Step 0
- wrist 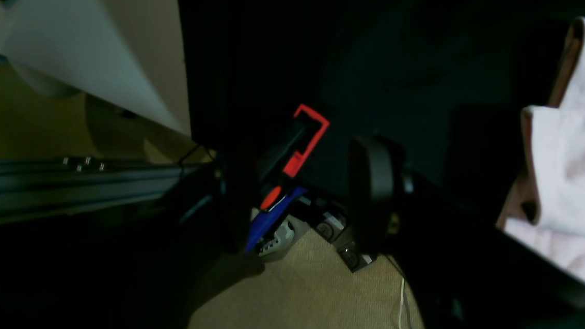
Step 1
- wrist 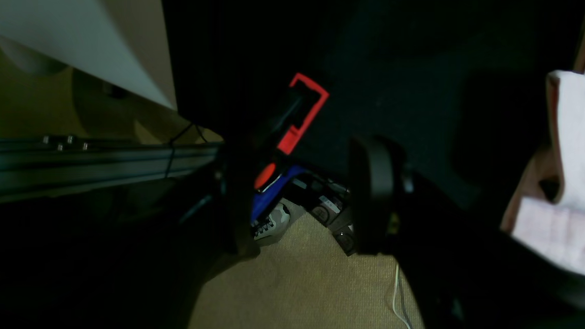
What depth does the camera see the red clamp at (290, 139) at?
Looks like 205 mm.
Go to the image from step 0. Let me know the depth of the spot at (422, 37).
Maybe 191 mm.
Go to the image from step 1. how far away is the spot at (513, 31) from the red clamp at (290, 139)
~151 mm
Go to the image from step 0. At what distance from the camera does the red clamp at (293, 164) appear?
It's about 222 mm away.
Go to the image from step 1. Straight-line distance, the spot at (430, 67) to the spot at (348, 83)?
The distance is about 53 mm.
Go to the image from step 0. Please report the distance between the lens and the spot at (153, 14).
Approximately 298 mm.
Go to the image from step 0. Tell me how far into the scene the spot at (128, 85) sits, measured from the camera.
About 306 mm.
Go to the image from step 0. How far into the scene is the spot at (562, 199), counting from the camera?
Somewhere near 139 mm.
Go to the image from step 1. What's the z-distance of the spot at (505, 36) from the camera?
Maybe 157 mm.
